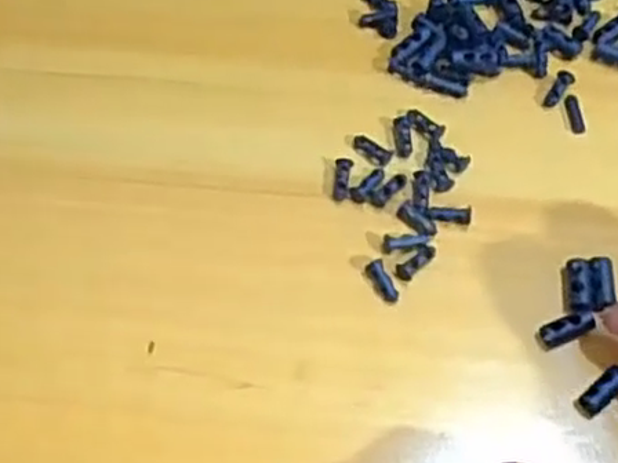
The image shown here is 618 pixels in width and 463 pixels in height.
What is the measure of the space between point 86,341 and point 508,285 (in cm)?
15.6

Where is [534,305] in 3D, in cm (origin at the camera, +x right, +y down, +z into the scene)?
(8.1, 2.7, 32.8)

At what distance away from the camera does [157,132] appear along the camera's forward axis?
0.357 m

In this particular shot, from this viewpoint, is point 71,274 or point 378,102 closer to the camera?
point 71,274

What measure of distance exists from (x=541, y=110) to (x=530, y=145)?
0.019 metres

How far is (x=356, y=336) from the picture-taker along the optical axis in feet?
1.056

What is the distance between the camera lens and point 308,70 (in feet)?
1.228

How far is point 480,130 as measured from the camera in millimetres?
360

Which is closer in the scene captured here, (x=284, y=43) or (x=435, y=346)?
(x=435, y=346)

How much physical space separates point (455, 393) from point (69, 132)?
18.2cm

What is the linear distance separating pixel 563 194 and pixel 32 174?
209mm

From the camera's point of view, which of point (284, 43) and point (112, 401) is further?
point (284, 43)

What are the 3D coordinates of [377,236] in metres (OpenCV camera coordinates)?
(0.026, 0.002, 0.338)

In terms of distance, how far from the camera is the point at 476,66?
36.5cm

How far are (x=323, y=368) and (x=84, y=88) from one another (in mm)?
155

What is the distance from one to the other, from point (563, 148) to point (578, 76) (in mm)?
36

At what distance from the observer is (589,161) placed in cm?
35.8

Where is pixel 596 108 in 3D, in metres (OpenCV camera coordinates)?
(0.117, -0.051, 0.369)

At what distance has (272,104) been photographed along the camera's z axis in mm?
366

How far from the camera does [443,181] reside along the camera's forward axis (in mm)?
350

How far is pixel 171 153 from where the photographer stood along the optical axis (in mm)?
354
